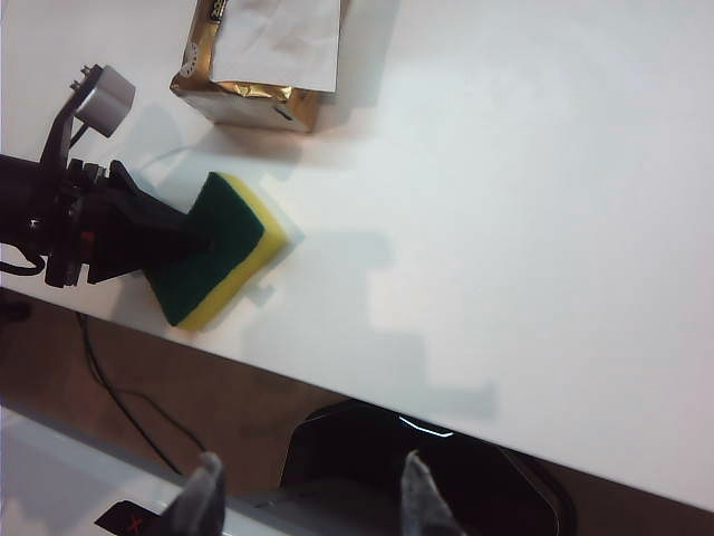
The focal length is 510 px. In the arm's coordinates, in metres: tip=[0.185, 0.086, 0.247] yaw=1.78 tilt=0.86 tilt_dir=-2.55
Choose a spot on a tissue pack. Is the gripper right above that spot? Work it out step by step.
Tissue pack: pixel (251, 84)
Spot straight below the gripper: (504, 414)
Error right in the picture ~ -0.147 m
Error up in the picture ~ 0.211 m
Picture right, in the arm's axes = (cos(yaw), sin(yaw)) = (cos(1.78), sin(1.78)) = (-0.208, 0.978)
Picture up, in the arm's axes = (-sin(yaw), cos(yaw)) = (-0.978, -0.208)
Move = error right * picture right + error up * picture up = -0.147 * (-0.208, 0.978) + 0.211 * (-0.978, -0.208) = (-0.176, -0.188) m
New position = tip + move = (0.185, 0.086) + (-0.176, -0.188) = (0.009, -0.102) m
Distance to move = sqrt((-0.176)**2 + (-0.188)**2) = 0.258 m
Lined up (within 0.02 m)? 0.258 >= 0.02, so no
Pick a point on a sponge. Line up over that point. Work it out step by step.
Sponge: pixel (218, 247)
Spot straight below the gripper: (504, 414)
Error right in the picture ~ -0.193 m
Error up in the picture ~ 0.111 m
Picture right, in the arm's axes = (cos(yaw), sin(yaw)) = (cos(1.78), sin(1.78)) = (-0.208, 0.978)
Picture up, in the arm's axes = (-sin(yaw), cos(yaw)) = (-0.978, -0.208)
Move = error right * picture right + error up * picture up = -0.193 * (-0.208, 0.978) + 0.111 * (-0.978, -0.208) = (-0.068, -0.212) m
New position = tip + move = (0.185, 0.086) + (-0.068, -0.212) = (0.117, -0.126) m
Distance to move = sqrt((-0.068)**2 + (-0.212)**2) = 0.223 m
Lined up before the move (within 0.02 m)? 0.223 >= 0.02, so no
